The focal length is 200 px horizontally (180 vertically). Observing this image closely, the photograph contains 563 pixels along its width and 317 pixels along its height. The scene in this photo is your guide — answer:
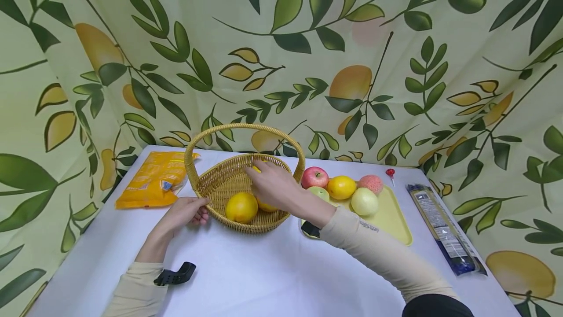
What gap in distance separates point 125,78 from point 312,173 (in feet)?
1.87

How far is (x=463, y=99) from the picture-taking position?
0.55 m

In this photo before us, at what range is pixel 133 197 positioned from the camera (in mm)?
510

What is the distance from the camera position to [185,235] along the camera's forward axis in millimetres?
492

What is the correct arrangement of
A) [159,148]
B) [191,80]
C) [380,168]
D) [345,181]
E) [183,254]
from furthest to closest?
[380,168]
[159,148]
[345,181]
[191,80]
[183,254]

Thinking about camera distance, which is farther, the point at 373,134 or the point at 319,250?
the point at 373,134

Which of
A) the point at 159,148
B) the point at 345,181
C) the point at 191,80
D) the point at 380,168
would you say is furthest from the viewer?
the point at 380,168

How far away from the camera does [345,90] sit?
527 mm

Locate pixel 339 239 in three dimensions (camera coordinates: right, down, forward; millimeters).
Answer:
(94, 143, 326)

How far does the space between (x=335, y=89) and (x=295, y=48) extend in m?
0.16

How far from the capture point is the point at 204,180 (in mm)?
548

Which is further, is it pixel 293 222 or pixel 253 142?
pixel 253 142

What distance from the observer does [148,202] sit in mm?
507

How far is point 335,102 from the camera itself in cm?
56.0

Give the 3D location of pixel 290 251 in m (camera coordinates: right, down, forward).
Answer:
(0.026, 0.251, 0.496)

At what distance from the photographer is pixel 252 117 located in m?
0.60

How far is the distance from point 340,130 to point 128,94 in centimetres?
61.9

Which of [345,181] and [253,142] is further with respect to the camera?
[253,142]

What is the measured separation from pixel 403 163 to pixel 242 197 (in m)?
0.61

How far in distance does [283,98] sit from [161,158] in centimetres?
40.4

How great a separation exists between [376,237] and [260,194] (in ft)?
0.67

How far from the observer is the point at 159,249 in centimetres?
37.5

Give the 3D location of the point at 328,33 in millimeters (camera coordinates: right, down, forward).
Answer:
(101, -290, 424)
